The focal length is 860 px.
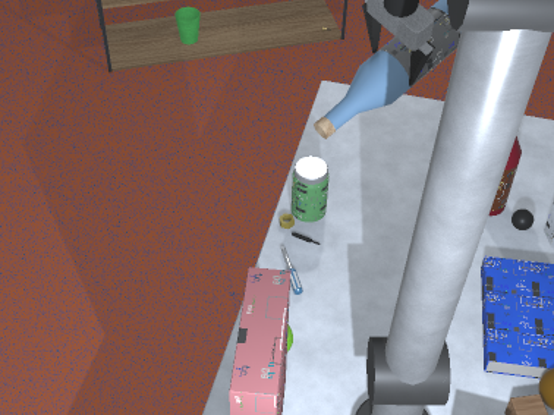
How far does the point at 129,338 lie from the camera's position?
7.504ft

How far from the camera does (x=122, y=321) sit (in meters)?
2.323

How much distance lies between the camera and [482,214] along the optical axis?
2.775 feet

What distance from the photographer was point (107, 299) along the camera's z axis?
7.783ft

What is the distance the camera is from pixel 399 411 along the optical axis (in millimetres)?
1177

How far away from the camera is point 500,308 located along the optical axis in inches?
56.31
